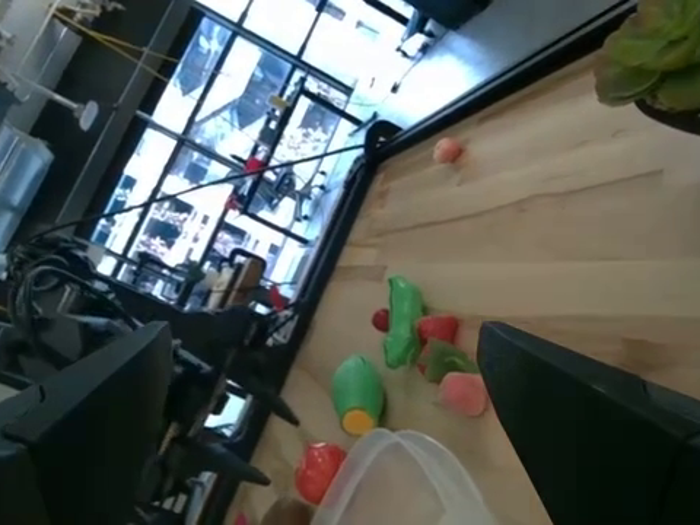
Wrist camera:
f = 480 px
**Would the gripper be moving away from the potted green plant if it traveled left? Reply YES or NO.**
YES

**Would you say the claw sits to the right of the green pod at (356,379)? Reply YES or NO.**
NO

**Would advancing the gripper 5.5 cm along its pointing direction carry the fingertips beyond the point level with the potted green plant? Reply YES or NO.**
NO

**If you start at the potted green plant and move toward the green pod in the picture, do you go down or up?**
down

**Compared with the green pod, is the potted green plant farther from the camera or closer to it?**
closer

